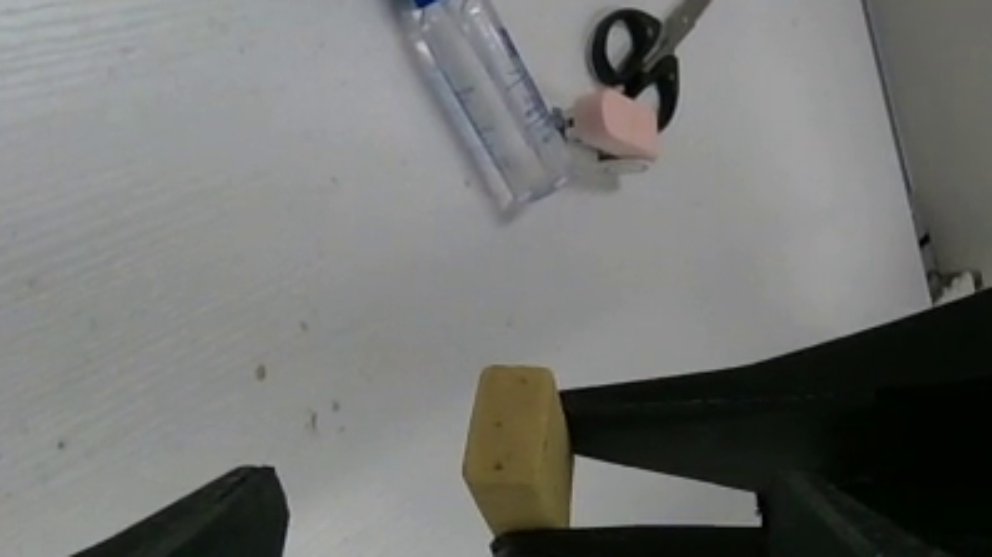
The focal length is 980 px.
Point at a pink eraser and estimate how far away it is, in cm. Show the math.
Position in the image: (623, 126)
Edges: (604, 154), (629, 97)
Apparent span = sqrt((629 - 604)^2 + (154 - 97)^2) = 62 px
Real span ≈ 2.7 cm
Depth = focal length * real span / apparent span = 980 * 2.7 / 62 = 42.7 cm
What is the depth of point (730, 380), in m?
0.172
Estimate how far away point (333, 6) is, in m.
0.370
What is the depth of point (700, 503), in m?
0.533
